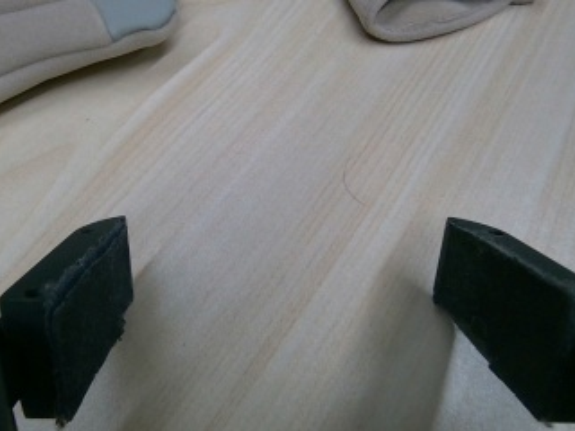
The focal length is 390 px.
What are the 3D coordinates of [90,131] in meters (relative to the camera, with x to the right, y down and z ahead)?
(-0.065, -0.028, 0.123)

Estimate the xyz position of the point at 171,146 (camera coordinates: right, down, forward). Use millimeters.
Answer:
(-38, -22, 123)

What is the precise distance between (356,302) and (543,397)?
0.044 meters

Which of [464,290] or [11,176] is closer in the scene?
[464,290]

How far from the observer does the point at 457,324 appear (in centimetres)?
9.6

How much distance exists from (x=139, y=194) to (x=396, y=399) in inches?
3.48

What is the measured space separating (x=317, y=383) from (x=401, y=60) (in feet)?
0.391

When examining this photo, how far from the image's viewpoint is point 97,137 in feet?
0.401

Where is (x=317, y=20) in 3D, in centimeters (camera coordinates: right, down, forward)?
(1.2, -7.9, 15.9)

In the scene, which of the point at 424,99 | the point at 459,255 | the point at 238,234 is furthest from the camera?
the point at 424,99

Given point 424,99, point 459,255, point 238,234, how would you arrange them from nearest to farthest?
point 459,255
point 238,234
point 424,99

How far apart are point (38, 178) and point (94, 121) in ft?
0.087

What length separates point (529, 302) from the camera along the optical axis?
0.072 m

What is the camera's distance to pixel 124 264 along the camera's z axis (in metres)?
0.082

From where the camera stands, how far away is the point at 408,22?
0.521 ft

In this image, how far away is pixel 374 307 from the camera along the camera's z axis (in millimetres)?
105

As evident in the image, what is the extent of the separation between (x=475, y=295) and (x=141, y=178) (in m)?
0.094

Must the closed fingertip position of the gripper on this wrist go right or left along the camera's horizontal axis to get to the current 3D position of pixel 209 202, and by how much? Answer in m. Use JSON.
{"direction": "left", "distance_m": 0.022}

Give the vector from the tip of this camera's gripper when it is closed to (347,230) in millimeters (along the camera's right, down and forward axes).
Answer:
(19, -3, 1)

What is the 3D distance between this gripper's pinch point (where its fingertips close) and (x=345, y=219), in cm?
1.9

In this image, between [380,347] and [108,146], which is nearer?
[380,347]

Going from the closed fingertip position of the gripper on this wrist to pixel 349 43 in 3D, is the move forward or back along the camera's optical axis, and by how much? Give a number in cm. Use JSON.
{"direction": "forward", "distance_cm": 3.9}

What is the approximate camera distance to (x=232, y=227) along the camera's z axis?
0.112 metres

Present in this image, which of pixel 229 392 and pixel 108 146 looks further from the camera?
pixel 108 146

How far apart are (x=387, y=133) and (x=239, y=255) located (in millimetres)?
65

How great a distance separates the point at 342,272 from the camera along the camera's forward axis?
109 mm

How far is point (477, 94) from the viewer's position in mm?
145
